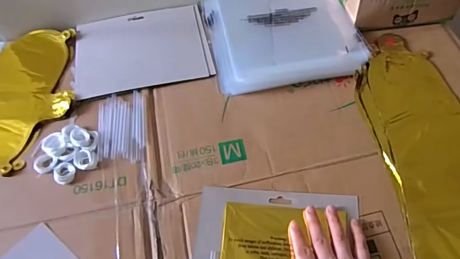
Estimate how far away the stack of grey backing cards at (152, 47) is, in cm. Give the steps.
Edge pixels: (72, 63), (206, 39)
Real size ≈ 21.4 cm
Apparent size = sqrt((206 - 72)^2 + (63 - 39)^2) = 136 px
Focal length ≈ 380 px
Depth = focal length * real size / apparent size = 380 * 21.4 / 136 = 59.8 cm
